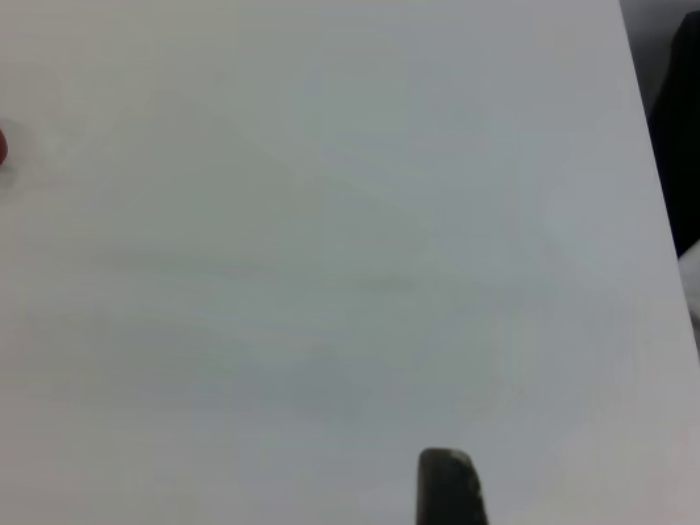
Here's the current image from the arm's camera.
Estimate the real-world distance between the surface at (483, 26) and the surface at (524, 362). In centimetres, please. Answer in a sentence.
The surface at (524, 362) lies at a distance from the surface at (483, 26) of about 30.1 centimetres.
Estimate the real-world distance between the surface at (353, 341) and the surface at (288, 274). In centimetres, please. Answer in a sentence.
The surface at (288, 274) lies at a distance from the surface at (353, 341) of about 6.2 centimetres.
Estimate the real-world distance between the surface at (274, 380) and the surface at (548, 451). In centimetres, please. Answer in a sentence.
The surface at (548, 451) lies at a distance from the surface at (274, 380) of about 16.7 centimetres.
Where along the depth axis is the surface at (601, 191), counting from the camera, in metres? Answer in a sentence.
The surface at (601, 191) appears at a camera distance of 0.591 metres.
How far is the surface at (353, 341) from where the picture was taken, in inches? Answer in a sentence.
The camera is separated from the surface at (353, 341) by 19.7 inches.
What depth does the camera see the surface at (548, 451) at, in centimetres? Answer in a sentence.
Along the camera's viewing axis, the surface at (548, 451) is 47.8 centimetres out.
